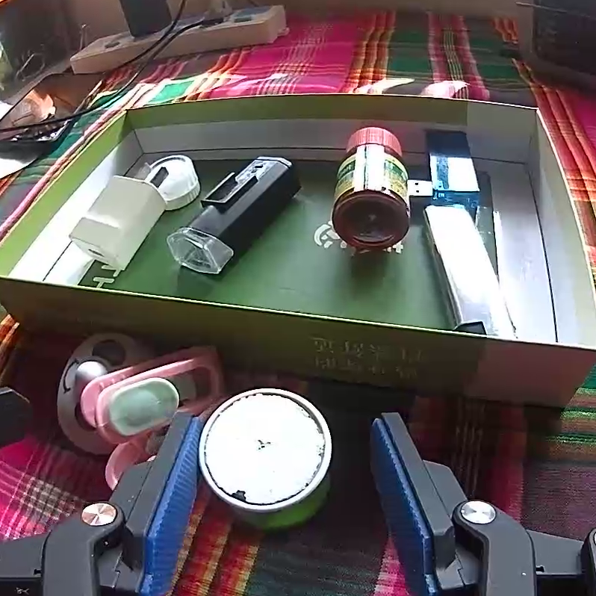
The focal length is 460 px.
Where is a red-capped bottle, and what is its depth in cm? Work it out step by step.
Pixel: (372, 194)
Edge pixels: (334, 189), (408, 189)
Span in the image = 408 - 334 = 74 px
True span ≈ 3.0 cm
Depth = focal length × true span / span in the image = 460 × 3.0 / 74 = 18.6 cm
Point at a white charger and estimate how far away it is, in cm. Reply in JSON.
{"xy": [118, 220], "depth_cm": 20.0}
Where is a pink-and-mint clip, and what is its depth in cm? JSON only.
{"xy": [144, 399], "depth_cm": 12.8}
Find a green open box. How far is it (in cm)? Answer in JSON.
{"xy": [226, 325], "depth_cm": 14.6}
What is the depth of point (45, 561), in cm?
6.2
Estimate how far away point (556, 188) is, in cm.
16.4
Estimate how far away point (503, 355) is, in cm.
12.1
